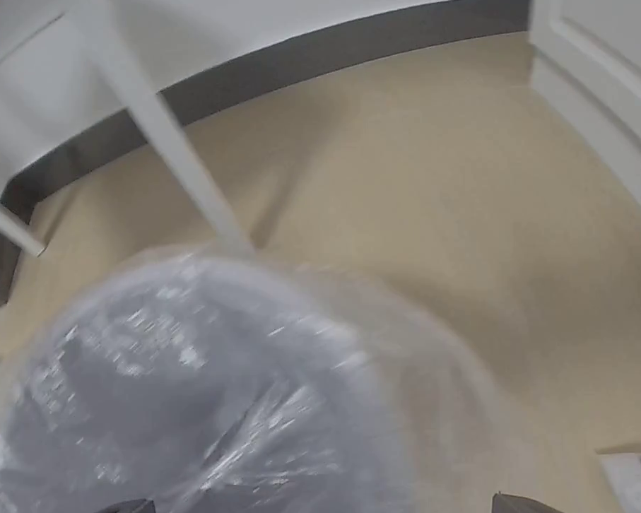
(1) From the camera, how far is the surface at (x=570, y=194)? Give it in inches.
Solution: Somewhere near 17.5 inches.
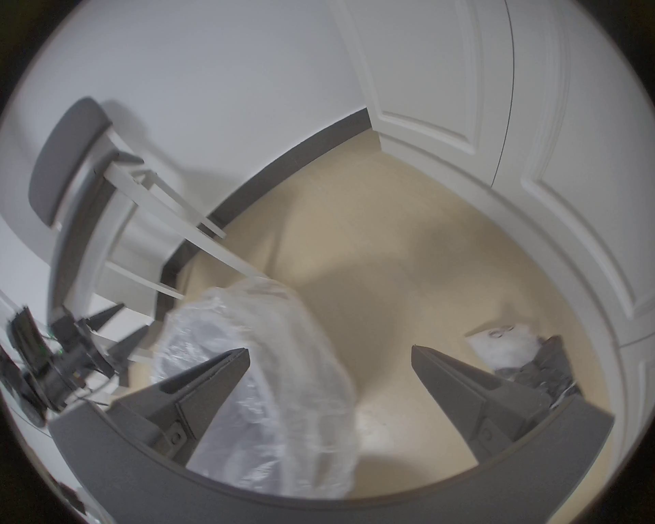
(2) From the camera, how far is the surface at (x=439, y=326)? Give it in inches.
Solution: Somewhere near 10.6 inches.
